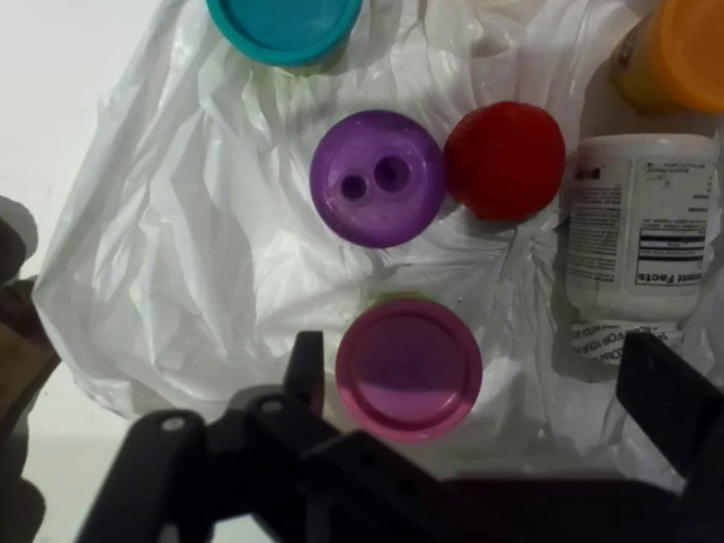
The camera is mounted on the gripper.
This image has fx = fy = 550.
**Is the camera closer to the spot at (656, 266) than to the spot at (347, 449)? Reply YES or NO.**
NO

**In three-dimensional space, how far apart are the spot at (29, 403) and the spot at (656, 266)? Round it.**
27 cm

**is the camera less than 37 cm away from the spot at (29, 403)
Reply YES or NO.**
YES

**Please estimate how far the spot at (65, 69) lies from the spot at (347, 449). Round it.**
22 cm

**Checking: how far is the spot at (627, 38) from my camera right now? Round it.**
21 cm

